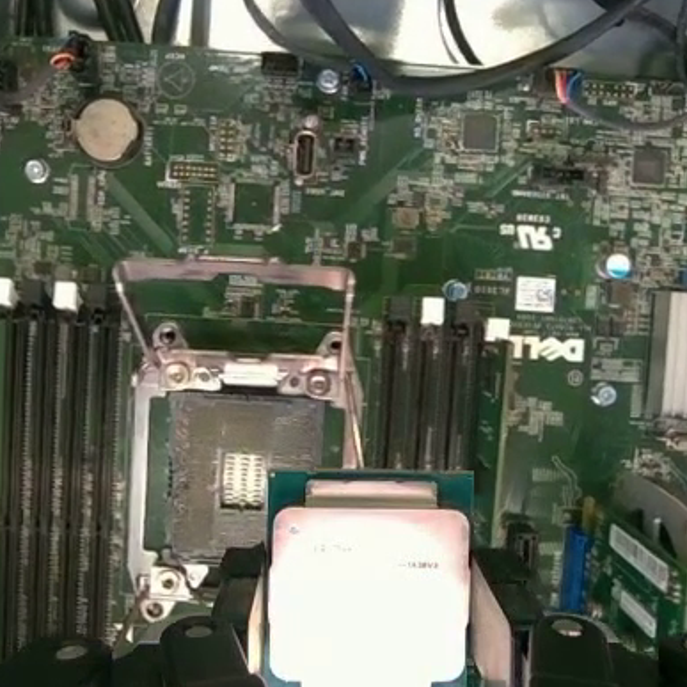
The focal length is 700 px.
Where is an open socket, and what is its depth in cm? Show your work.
Position in the image: (236, 473)
Edges: (132, 440), (359, 430)
Size in pixels = √((359 - 132)² + (440 - 430)²) = 227 px
Actual size ≈ 7.7 cm
Depth = focal length · actual size / size in pixels = 700 · 7.7 / 227 = 23.7 cm
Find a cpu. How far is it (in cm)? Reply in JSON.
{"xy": [368, 602], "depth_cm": 14.5}
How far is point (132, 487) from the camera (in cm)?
23.9
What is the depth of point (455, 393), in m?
0.236
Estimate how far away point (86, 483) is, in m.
0.240
